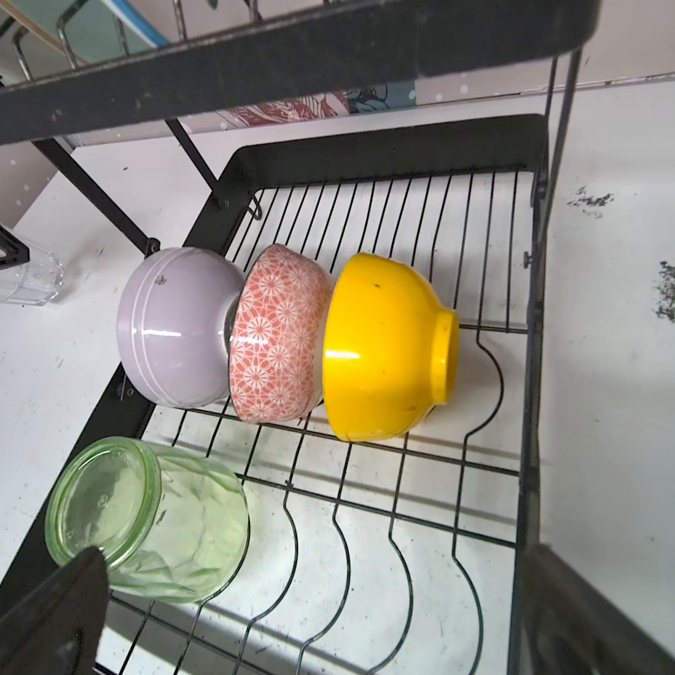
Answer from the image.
If the gripper pushed the green tumbler sideways away from itself, which way would the green tumbler slide, left or right, from the camera's view?
[1] left [2] right
Answer: 1
Suppose someone nudged the green tumbler closer to the gripper. In the camera's view, would it shift left or right?
[1] left [2] right
Answer: 2
